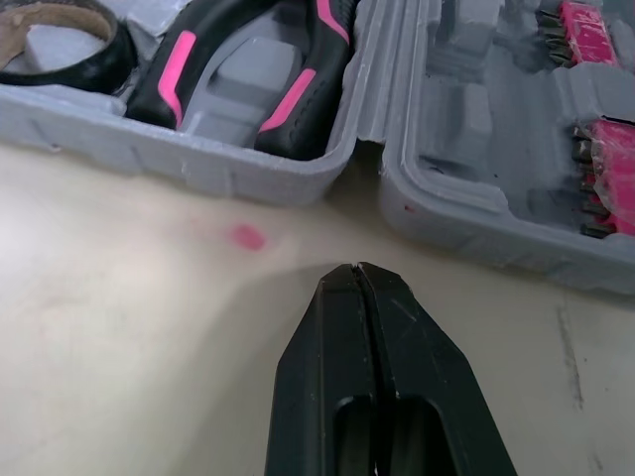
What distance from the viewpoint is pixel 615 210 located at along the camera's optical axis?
110mm

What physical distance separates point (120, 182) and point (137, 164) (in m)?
0.017

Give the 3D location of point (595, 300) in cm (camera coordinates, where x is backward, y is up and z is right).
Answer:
(-11.5, -1.8, 8.2)

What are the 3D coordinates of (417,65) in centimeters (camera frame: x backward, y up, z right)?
(-11.8, 5.4, 2.9)

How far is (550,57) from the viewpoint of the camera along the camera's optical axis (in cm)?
15.4

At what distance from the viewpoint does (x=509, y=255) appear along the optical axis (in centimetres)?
10.4

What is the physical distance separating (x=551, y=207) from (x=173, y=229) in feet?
0.367

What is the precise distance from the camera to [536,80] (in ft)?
0.488

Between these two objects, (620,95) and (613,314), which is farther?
(620,95)

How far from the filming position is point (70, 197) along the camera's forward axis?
0.109 m

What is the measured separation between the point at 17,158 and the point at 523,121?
16.3 centimetres

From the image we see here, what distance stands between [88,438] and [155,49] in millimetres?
105

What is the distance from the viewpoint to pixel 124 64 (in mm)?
112

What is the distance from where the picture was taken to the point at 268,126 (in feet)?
0.323

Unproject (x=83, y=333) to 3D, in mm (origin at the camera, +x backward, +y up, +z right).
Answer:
(-93, -22, -57)

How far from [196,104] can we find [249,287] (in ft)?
0.193

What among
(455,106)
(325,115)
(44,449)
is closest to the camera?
(44,449)

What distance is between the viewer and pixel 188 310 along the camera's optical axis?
99 mm

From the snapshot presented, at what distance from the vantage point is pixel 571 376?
0.340ft

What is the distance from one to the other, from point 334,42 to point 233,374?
102 millimetres

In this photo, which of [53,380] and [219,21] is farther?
[219,21]

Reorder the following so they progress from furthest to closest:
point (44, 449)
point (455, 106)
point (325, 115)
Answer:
point (455, 106) > point (325, 115) > point (44, 449)

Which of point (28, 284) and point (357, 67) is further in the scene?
point (357, 67)
